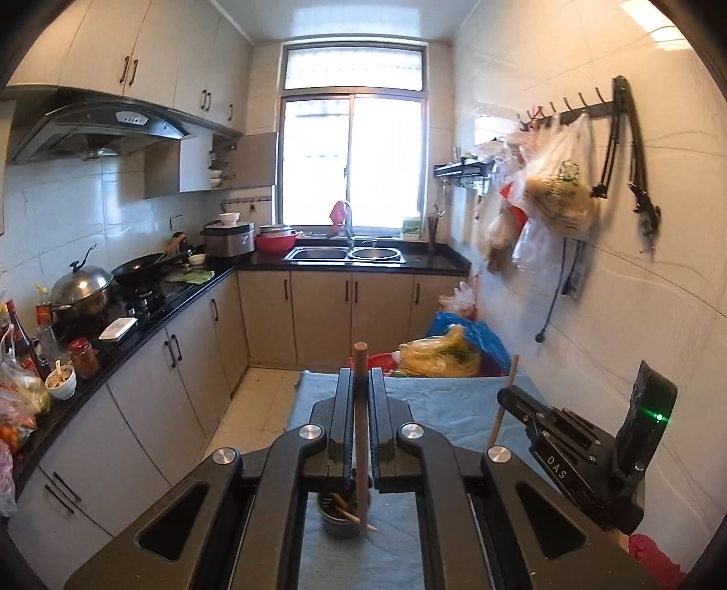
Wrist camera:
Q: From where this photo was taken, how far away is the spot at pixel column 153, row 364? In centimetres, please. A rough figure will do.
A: It's 83cm away.
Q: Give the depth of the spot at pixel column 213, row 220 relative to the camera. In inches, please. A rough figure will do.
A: I'd estimate 79in.
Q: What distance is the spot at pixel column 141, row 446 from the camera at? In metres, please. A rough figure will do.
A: I'd estimate 0.69m.
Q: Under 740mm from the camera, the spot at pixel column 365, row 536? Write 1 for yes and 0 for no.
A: 1
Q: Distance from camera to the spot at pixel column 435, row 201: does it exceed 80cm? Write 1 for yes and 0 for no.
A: 1
